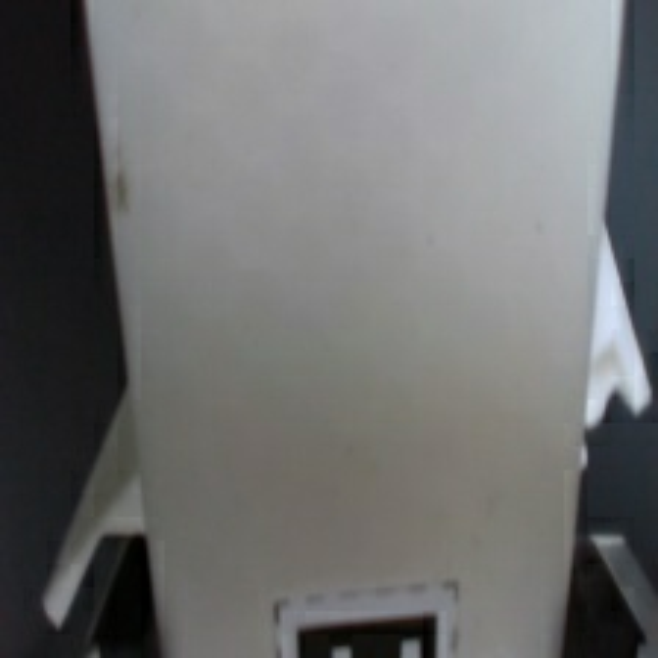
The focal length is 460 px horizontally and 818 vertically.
pixel (89,251) depth estimate = 219 millimetres
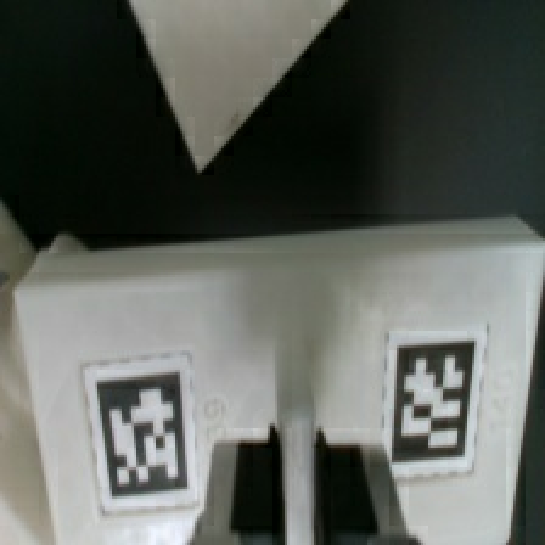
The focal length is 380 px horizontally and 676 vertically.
pixel (110,25) depth estimate = 135 millimetres
